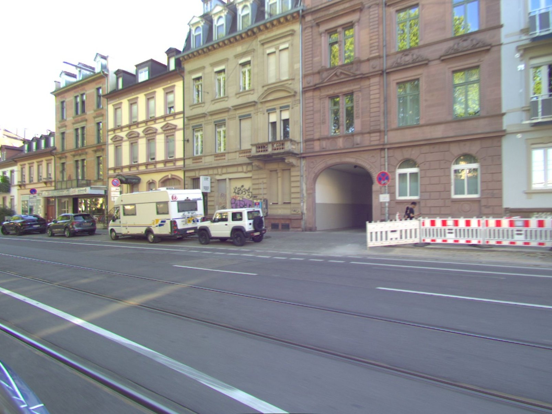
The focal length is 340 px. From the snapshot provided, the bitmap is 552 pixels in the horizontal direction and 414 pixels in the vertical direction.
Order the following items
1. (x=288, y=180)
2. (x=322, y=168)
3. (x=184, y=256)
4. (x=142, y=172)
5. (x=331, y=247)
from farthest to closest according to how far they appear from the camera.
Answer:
(x=142, y=172) → (x=288, y=180) → (x=322, y=168) → (x=331, y=247) → (x=184, y=256)

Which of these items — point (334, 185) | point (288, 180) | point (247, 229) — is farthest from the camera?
point (334, 185)

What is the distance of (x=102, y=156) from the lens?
3346 centimetres

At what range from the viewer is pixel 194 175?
2586cm

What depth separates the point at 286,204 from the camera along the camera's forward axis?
70.5 feet

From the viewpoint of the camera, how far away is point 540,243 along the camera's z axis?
444 inches

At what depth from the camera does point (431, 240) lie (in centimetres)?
1328

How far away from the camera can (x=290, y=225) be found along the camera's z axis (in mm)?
21035

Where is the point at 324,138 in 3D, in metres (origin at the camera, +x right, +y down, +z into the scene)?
(2.75, -3.75, 19.51)

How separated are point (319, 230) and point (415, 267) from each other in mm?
11641

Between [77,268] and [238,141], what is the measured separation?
49.8 ft

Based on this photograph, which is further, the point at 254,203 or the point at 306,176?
the point at 254,203

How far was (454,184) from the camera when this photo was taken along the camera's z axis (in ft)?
52.9

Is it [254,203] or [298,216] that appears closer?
[298,216]

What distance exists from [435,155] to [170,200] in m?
13.3

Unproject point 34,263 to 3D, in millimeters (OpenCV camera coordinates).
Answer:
(-7716, 1744, 11140)

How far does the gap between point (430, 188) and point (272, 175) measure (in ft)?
31.3

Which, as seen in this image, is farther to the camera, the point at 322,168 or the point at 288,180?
the point at 288,180

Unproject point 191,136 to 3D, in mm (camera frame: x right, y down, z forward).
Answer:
(-6359, -5216, 26126)

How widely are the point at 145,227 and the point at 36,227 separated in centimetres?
1629

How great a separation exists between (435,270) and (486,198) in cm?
861

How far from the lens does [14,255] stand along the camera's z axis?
13478 mm

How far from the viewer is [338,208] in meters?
23.5
